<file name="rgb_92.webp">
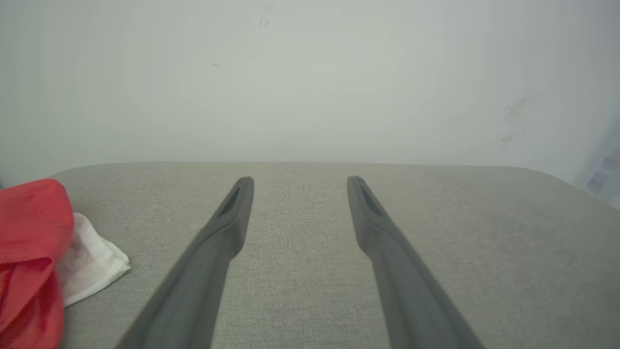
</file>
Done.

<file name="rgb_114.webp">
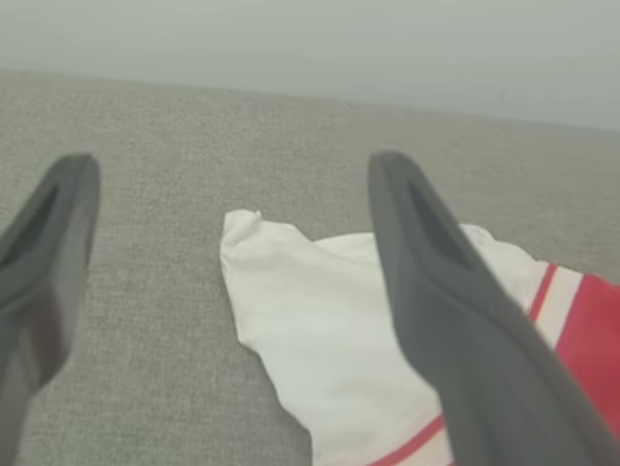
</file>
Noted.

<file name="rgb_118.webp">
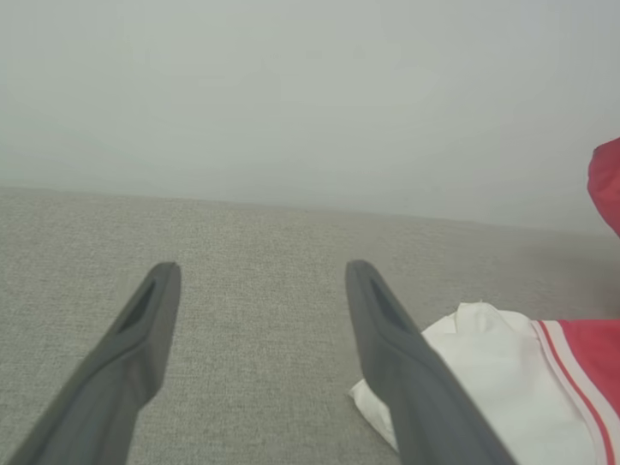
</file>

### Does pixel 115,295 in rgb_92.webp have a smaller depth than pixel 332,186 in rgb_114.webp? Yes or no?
yes

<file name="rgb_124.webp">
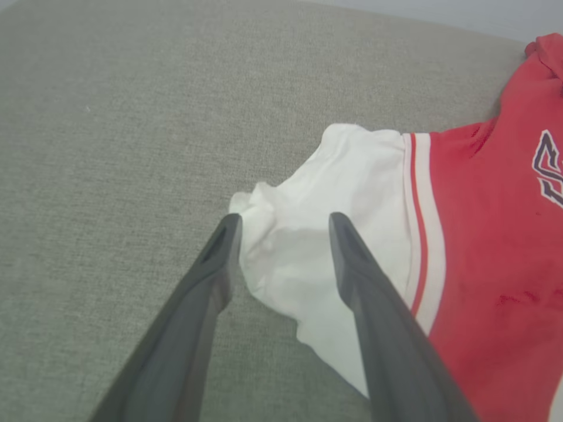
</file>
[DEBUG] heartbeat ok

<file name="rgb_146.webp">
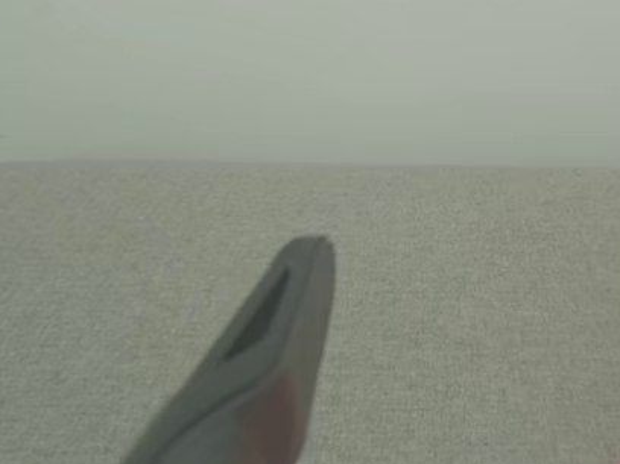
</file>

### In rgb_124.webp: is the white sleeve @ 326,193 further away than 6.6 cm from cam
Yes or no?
yes

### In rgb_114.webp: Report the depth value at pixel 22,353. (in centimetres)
7.5 cm

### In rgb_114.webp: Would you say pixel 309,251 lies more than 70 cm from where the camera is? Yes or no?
no

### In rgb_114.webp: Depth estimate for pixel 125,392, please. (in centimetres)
24.5 cm

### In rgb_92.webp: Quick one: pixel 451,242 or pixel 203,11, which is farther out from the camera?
pixel 203,11

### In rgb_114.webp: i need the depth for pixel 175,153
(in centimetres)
37.1 cm

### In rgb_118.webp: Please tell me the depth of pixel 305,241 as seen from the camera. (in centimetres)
34.5 cm

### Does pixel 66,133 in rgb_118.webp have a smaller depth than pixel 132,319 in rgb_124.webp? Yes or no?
no

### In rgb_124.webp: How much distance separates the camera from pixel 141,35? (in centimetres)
25.6 cm

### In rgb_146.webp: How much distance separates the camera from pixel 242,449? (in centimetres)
7.8 cm

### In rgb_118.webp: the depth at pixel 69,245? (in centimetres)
28.5 cm

